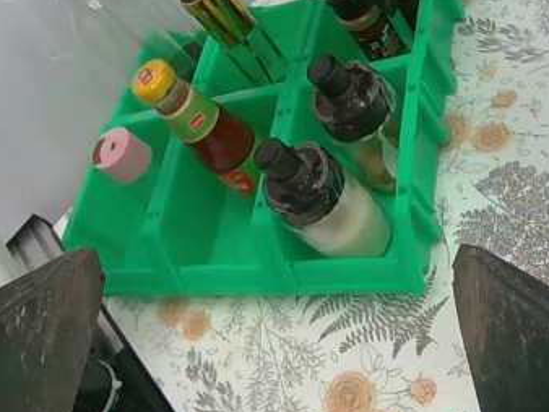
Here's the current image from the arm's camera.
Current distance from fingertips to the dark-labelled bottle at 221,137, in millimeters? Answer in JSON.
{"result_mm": 372}
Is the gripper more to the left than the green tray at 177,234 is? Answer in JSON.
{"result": false}
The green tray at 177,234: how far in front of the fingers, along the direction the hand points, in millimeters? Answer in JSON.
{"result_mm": 254}
